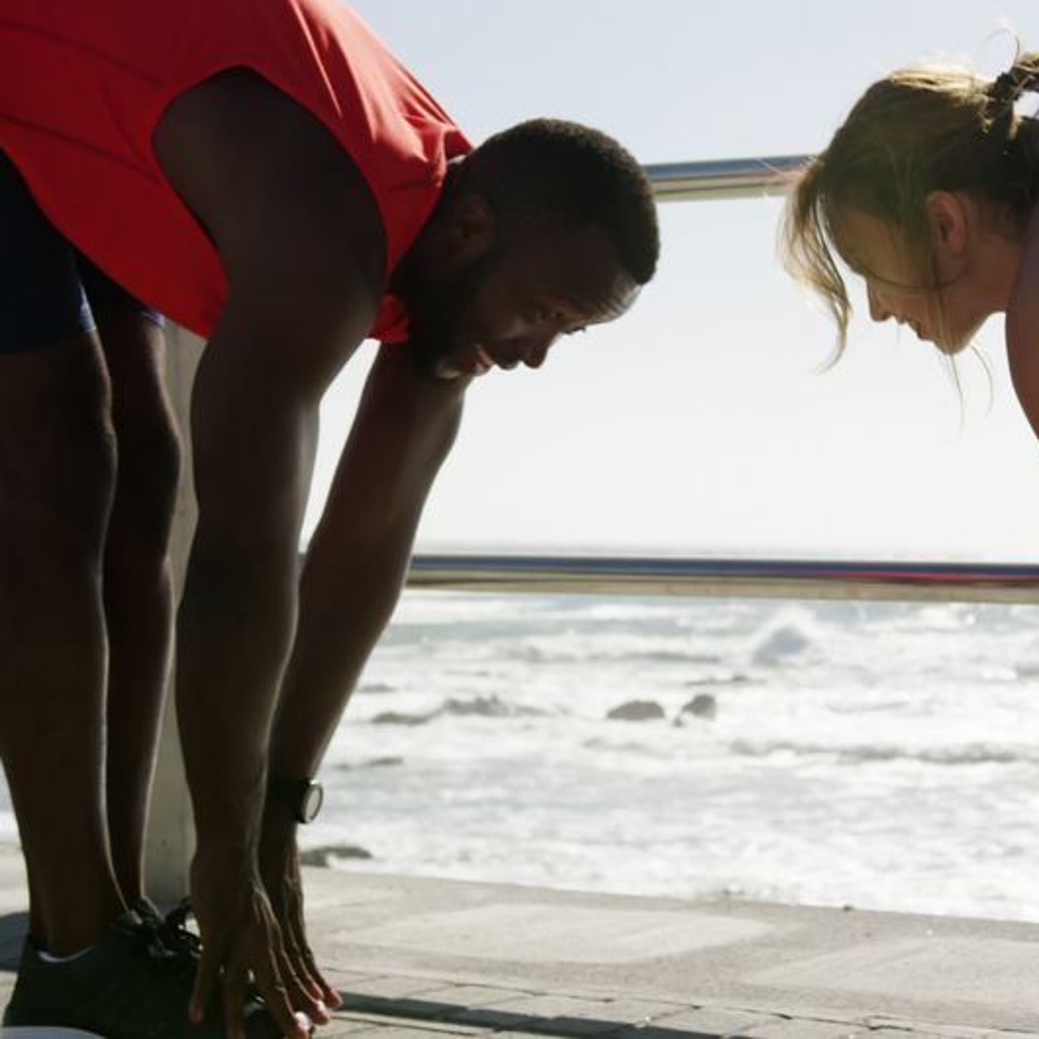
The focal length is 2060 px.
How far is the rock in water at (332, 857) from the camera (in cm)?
592.2
